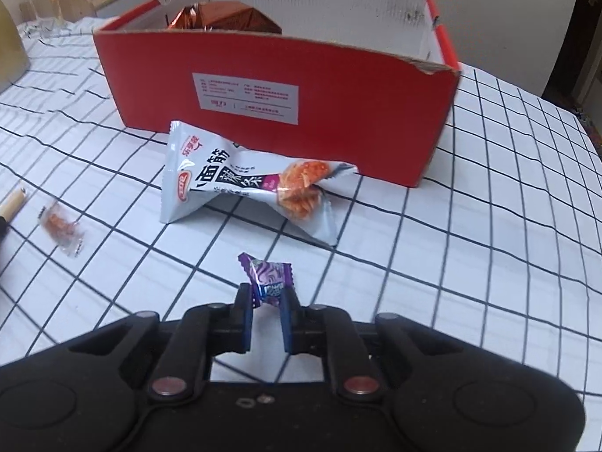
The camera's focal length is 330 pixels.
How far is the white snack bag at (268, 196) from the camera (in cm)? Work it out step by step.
True size ≈ 11.8 cm
Opposite edges: (164, 170), (332, 212)
Size in the image = √((332 − 164)² + (212 − 170)²) = 173 px
Distance = focal length × true size / size in the image = 330 × 11.8 / 173 = 22.5 cm
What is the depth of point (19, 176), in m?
0.270
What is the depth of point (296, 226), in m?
0.222
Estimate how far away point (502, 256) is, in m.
0.198
